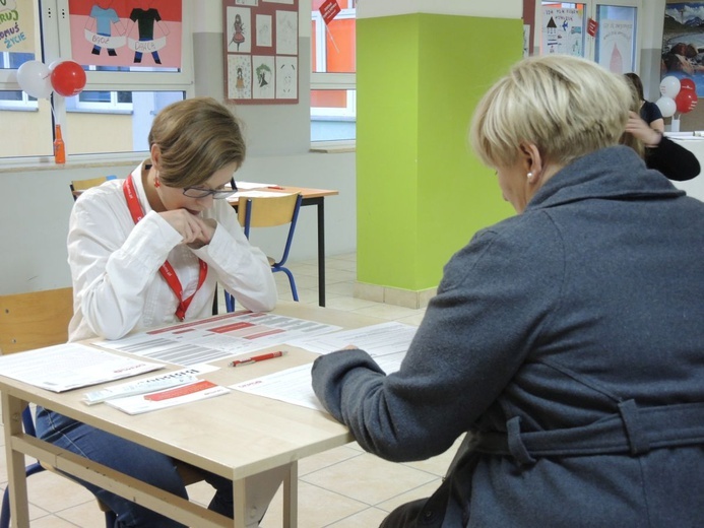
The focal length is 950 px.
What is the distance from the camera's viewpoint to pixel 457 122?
5711mm

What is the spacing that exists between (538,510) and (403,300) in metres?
4.45

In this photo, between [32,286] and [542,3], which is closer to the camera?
[32,286]

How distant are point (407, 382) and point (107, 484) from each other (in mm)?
703

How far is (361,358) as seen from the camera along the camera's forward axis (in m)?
1.59

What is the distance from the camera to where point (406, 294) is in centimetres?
568

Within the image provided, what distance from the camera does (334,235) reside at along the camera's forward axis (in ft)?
24.5

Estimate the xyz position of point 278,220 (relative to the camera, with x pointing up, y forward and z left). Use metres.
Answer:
(0.22, 4.80, 0.37)

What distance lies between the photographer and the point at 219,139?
2123mm

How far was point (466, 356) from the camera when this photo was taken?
1.26m

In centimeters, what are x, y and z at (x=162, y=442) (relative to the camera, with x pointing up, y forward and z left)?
(-27, 141, 28)

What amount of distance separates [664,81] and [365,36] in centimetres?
521

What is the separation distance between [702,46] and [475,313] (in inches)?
396

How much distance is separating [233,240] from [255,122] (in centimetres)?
462

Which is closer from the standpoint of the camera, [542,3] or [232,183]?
[232,183]

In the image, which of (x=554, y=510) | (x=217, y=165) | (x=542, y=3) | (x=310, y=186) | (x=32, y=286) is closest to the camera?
(x=554, y=510)

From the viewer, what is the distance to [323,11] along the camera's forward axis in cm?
752

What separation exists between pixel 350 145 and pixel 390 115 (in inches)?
81.8

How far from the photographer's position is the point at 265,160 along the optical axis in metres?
6.79

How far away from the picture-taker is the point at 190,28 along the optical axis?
21.1 feet

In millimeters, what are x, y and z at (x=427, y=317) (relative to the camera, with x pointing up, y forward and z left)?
(-75, 1326, -105)

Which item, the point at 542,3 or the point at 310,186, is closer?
the point at 310,186

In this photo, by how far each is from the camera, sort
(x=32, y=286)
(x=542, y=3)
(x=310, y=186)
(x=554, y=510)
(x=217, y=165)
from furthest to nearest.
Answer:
1. (x=542, y=3)
2. (x=310, y=186)
3. (x=32, y=286)
4. (x=217, y=165)
5. (x=554, y=510)
